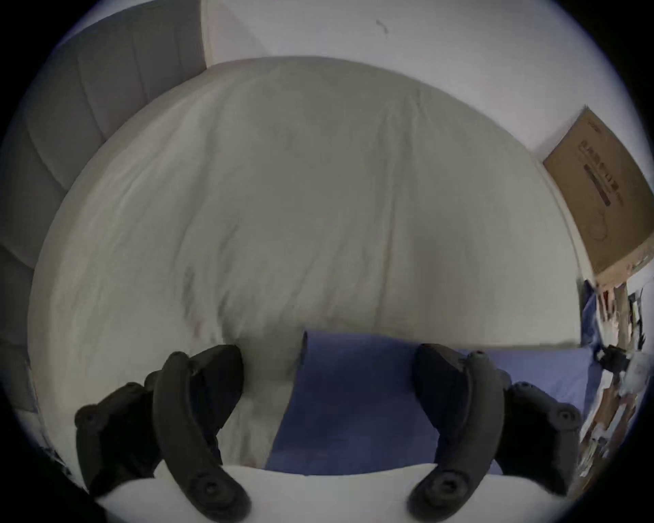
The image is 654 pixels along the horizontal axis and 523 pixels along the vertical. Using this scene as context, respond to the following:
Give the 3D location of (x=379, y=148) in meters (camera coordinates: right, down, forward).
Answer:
(0.049, -0.106, 0.156)

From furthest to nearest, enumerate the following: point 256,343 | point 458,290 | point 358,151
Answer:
point 358,151 > point 458,290 > point 256,343

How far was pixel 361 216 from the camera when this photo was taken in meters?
0.121

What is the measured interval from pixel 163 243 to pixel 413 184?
19.1 cm

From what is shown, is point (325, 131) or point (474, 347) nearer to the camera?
point (474, 347)

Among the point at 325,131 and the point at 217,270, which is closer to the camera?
the point at 217,270

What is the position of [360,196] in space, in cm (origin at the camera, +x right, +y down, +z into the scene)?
(2.3, -4.5, 12.7)

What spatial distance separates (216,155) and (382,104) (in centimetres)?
23.7

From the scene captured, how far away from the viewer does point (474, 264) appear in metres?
0.118

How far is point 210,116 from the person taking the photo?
0.163 m

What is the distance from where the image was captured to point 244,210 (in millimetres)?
113

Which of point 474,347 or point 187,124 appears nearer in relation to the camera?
point 474,347

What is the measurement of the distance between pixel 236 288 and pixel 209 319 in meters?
0.022

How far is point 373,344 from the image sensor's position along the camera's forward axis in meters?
0.094

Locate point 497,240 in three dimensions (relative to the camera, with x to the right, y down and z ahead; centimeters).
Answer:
(15.6, -2.0, 13.3)

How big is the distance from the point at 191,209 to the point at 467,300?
198 millimetres

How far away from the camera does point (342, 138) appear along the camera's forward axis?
0.511ft

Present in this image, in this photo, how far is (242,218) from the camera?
0.110 meters

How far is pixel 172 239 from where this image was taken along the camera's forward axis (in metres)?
0.100

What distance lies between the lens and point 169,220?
4.12 inches

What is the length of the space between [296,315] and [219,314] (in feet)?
0.133

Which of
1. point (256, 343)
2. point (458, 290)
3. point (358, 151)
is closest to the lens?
point (256, 343)
